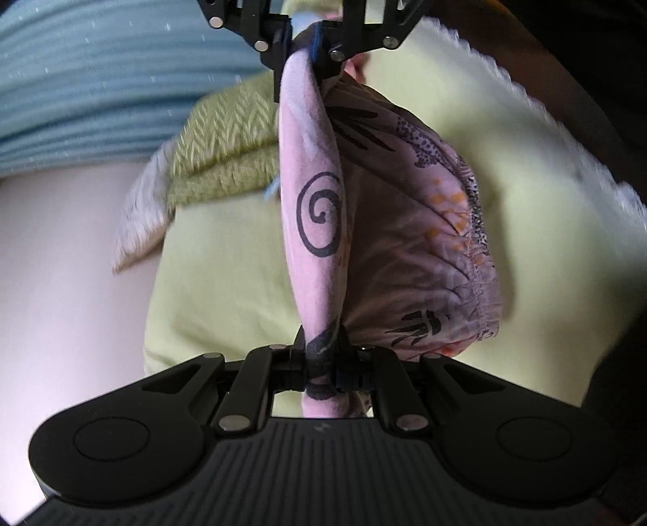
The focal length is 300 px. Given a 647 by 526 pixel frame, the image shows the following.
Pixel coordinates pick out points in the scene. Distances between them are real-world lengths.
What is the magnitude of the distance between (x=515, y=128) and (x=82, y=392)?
1215 mm

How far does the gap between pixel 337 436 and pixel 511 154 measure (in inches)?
11.28

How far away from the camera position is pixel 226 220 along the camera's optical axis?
78.3cm

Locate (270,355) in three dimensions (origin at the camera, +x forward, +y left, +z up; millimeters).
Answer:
(97, 19, -31)

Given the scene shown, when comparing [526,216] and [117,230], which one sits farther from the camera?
[117,230]

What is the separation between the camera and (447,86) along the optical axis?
316 millimetres

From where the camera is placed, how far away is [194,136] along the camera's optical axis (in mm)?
684

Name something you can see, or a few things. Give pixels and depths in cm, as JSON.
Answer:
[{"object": "pink patterned garment", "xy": [320, 227], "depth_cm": 9.8}, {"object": "yellow-green sheet", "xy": [227, 291], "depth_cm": 69.9}]

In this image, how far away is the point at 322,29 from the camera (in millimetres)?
98

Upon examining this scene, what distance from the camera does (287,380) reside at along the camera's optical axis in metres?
0.090

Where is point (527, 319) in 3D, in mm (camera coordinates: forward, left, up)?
(220, -179, -49)

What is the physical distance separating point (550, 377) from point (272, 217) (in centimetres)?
73.4

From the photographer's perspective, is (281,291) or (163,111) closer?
(281,291)

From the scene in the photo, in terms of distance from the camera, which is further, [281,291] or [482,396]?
[281,291]

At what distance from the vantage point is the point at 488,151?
264 millimetres

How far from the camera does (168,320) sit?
0.635 m

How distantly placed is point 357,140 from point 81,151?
4.610 feet

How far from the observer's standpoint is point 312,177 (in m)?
0.098
